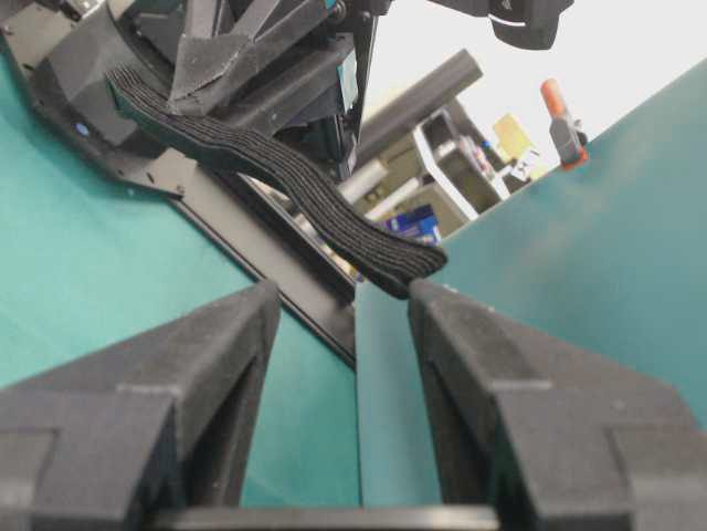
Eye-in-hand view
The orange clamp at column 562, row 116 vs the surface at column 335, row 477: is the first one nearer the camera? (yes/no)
No
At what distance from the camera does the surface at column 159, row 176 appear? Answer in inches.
28.1 in
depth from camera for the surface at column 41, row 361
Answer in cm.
47.0 cm
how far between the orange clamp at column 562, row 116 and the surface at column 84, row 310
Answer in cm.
57.8 cm
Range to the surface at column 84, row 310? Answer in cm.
53.6 cm
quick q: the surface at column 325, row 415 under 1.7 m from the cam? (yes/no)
Yes
